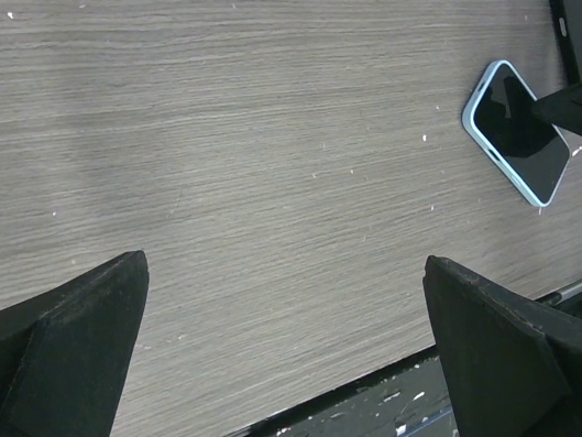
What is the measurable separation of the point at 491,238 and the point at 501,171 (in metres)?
0.066

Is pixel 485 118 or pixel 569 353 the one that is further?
pixel 485 118

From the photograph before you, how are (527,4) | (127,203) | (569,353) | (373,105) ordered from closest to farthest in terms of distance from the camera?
(569,353) < (127,203) < (373,105) < (527,4)

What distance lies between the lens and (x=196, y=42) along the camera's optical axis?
0.969 feet

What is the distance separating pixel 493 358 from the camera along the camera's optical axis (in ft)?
0.328

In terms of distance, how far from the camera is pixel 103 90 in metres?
0.273

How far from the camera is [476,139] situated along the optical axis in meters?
0.427

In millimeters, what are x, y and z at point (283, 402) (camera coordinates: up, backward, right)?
(-140, -366, -6)

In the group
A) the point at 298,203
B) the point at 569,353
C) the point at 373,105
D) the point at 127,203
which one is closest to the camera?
the point at 569,353

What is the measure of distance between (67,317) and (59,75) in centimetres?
20.8

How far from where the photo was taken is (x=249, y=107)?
1.047ft

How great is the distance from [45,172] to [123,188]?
0.043m

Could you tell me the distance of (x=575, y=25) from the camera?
1.542 ft

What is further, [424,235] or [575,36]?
[575,36]

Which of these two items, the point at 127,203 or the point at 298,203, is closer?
the point at 127,203

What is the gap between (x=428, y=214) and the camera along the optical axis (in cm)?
41.6

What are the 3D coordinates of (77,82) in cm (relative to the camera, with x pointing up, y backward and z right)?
(7.7, -26.6, -12.1)

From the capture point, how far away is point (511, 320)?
0.303 ft

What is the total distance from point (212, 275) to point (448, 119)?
0.245 metres

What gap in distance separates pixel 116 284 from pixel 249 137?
0.212m

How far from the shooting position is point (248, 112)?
319 millimetres

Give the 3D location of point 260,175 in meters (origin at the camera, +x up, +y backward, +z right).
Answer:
(0.030, -0.330, -0.021)

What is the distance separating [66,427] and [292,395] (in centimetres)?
29.0
